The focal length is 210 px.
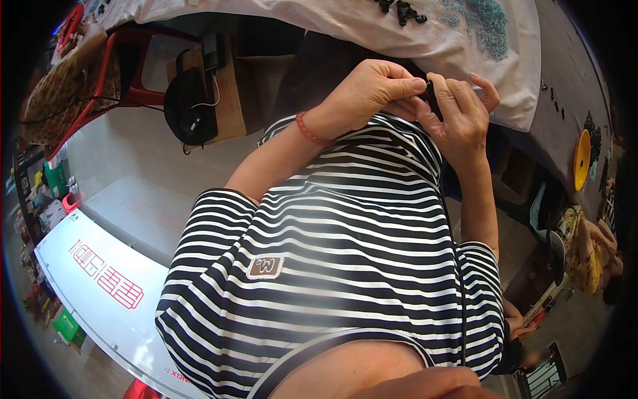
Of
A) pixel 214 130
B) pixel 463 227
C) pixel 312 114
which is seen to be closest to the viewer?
pixel 312 114

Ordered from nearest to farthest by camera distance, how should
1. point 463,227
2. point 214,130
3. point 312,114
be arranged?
1. point 312,114
2. point 463,227
3. point 214,130

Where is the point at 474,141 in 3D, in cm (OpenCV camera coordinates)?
(17.4, -7.0, 16.7)

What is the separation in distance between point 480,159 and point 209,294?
328mm

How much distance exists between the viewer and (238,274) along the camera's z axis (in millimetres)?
158

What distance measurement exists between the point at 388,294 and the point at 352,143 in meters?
0.200

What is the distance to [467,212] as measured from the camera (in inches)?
10.15

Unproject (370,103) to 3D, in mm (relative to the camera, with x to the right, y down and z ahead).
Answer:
(58, -110, 196)

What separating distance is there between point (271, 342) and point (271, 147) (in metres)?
0.225

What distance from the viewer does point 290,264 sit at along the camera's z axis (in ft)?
0.545

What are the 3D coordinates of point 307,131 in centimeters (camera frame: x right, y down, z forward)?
(-1.0, -8.6, 22.9)

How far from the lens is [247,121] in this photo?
2.229 ft

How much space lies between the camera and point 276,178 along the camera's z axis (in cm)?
27.4

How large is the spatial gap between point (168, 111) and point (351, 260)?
30.77 inches

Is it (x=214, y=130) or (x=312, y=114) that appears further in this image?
(x=214, y=130)

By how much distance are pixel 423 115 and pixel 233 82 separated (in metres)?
0.558

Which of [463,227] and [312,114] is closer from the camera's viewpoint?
[312,114]

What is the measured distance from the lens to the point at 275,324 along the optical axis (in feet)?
0.440

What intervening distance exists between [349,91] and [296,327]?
22.9cm

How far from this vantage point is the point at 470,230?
265 mm

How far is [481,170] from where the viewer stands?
0.205 m

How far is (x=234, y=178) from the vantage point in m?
0.292
